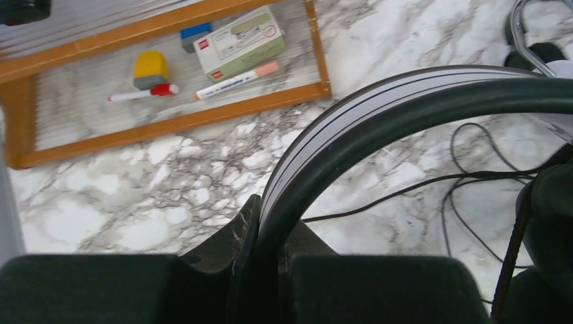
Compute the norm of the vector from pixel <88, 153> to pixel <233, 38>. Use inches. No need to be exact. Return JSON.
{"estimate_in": 11}
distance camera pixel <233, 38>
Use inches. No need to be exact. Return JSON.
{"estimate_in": 15}
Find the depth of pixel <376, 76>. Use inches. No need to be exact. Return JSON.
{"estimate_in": 16}
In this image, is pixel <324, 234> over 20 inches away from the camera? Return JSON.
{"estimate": false}
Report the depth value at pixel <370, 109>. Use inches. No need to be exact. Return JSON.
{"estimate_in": 4}
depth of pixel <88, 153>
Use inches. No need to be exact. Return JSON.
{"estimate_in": 18}
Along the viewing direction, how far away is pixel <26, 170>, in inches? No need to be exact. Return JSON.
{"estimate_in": 19}
